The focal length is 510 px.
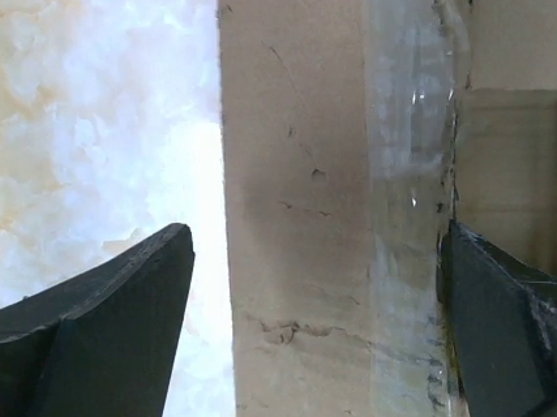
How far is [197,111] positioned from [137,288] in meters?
0.20

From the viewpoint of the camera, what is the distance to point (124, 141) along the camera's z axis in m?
0.31

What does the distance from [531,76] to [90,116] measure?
0.25m

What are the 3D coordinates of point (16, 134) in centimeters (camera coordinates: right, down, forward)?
(-16.5, -4.7, 32.7)

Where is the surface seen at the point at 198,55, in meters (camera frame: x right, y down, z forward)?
(-0.044, -0.086, 0.282)

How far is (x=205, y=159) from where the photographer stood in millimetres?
295

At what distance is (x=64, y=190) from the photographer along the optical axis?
1.071 feet

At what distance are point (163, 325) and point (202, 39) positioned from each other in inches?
7.74

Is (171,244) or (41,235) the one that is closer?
(171,244)

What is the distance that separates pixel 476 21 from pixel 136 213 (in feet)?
0.76

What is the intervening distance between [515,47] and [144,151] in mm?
219

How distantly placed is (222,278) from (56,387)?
0.762 ft

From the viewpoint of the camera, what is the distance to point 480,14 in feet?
0.48

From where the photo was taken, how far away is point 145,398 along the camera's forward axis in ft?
0.38

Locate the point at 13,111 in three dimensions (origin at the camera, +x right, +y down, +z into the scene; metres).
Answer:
(-0.166, -0.061, 0.324)

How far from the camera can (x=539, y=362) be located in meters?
0.08

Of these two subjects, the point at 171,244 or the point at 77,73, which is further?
the point at 77,73

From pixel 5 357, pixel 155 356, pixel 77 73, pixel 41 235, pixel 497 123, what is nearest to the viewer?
pixel 5 357

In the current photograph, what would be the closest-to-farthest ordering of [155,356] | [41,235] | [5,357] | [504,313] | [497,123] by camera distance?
[5,357]
[504,313]
[155,356]
[497,123]
[41,235]

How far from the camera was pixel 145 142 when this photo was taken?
0.30 meters

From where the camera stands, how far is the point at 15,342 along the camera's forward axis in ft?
0.22

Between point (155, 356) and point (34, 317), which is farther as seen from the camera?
point (155, 356)

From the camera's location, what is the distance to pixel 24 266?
1.143 feet
